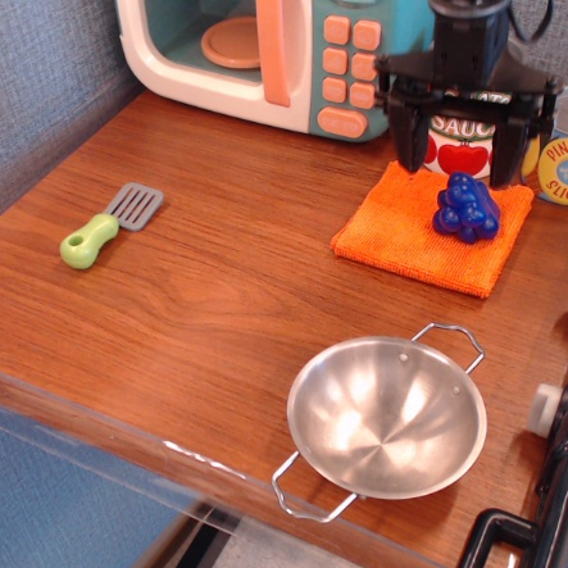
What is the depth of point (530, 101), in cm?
41.3
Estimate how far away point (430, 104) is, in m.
0.437
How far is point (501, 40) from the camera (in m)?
0.415
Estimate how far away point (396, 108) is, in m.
0.436
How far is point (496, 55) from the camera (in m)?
0.412
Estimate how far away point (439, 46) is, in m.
0.400
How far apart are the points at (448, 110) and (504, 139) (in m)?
0.036
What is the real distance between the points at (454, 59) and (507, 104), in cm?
4.4
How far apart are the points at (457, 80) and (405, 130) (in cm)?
4.5
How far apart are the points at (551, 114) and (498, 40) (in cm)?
4.9
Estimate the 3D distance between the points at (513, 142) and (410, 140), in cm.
5.9
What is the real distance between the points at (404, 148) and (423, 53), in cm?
5.4
